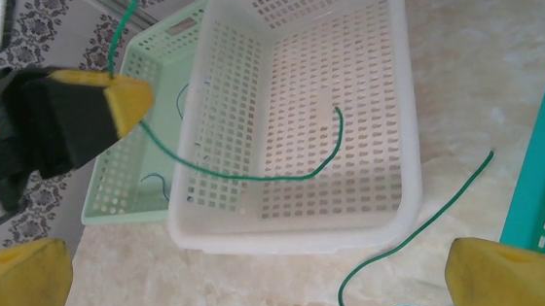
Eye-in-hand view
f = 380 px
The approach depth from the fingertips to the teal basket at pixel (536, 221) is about 92 mm.
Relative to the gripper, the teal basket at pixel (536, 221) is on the right.
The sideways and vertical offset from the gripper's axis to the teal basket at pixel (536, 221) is 153 mm to the right and 72 mm down.
